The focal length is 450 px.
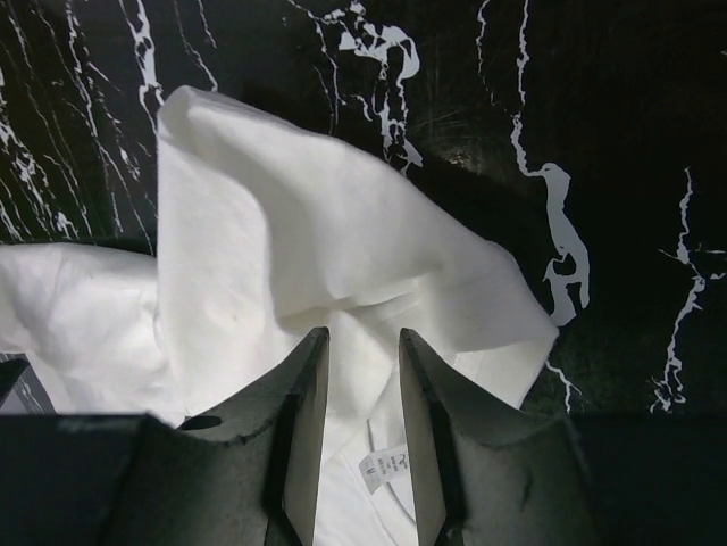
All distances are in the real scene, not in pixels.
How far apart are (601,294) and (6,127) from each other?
421 millimetres

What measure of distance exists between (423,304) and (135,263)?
213 mm

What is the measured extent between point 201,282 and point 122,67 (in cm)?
12.1

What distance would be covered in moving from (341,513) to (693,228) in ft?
0.792

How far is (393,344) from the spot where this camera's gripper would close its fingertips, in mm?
33

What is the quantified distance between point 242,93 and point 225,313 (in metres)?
0.099

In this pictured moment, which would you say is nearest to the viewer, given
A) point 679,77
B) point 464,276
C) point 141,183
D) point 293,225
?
point 679,77

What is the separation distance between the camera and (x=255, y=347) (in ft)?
0.703

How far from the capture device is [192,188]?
0.185 metres

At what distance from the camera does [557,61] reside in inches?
4.57

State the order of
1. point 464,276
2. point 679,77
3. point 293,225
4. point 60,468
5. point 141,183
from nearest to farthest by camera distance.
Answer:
point 60,468 → point 679,77 → point 464,276 → point 293,225 → point 141,183

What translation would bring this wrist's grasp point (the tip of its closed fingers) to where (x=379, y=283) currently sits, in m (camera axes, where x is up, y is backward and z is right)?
(0.017, -0.015, 0.006)

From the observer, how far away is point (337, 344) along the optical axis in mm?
187

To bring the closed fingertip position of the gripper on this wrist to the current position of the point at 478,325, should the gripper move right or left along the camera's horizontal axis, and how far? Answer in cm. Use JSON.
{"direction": "right", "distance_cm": 3.8}

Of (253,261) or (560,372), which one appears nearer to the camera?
(560,372)

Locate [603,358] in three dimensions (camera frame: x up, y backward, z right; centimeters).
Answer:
(-2.6, -14.0, 7.5)

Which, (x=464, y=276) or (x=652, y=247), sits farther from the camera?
(x=464, y=276)

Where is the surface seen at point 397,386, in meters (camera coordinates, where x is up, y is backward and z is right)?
(-0.047, -0.192, 0.012)

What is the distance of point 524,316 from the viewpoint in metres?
0.140

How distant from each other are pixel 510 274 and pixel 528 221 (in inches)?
0.68

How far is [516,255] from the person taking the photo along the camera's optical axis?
0.144m

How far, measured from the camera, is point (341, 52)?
151mm

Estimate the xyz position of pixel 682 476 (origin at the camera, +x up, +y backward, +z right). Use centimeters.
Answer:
(-1.4, -3.1, 2.2)

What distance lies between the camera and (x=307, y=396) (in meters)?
0.095

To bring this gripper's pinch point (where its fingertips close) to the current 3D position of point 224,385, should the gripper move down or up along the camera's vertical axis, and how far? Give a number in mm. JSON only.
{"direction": "down", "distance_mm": 38}

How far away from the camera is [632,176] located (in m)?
0.116

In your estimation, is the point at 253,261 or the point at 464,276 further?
the point at 253,261
